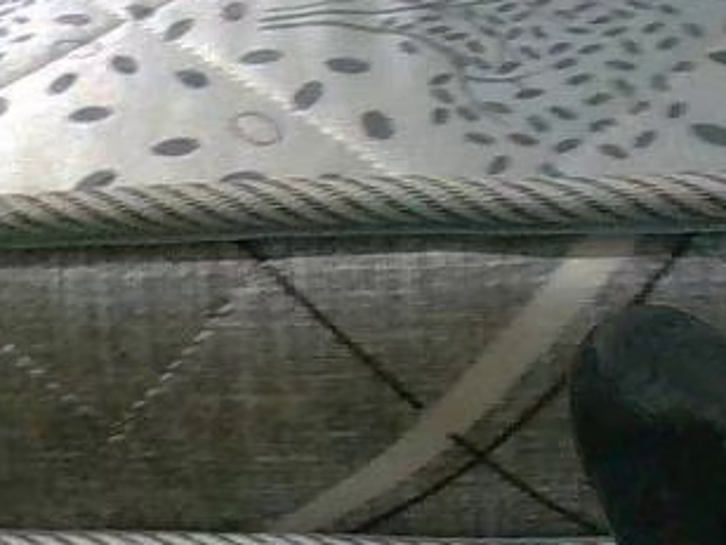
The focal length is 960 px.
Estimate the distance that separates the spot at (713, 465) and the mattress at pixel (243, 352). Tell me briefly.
Roughly 111 millimetres.
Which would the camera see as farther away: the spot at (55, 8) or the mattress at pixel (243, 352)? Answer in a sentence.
The spot at (55, 8) is farther.
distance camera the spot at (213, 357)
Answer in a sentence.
It's about 177 millimetres away.
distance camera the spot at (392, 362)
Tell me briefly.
Maybe 177 millimetres.
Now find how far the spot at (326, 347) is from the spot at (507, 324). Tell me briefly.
Around 32 millimetres.
